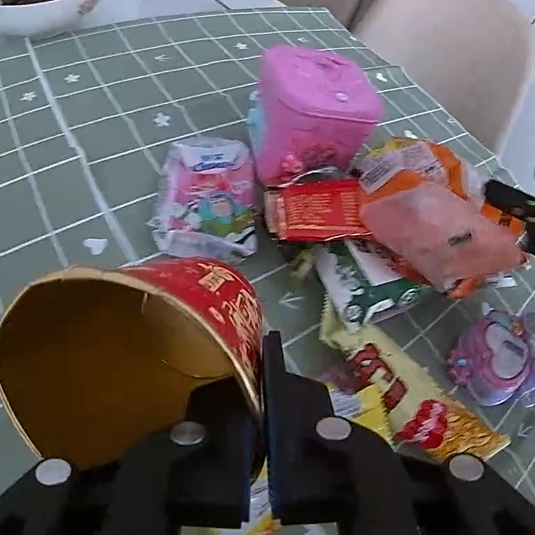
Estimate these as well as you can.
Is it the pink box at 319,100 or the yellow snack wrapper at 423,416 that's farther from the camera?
pink box
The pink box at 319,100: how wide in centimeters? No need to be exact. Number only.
8
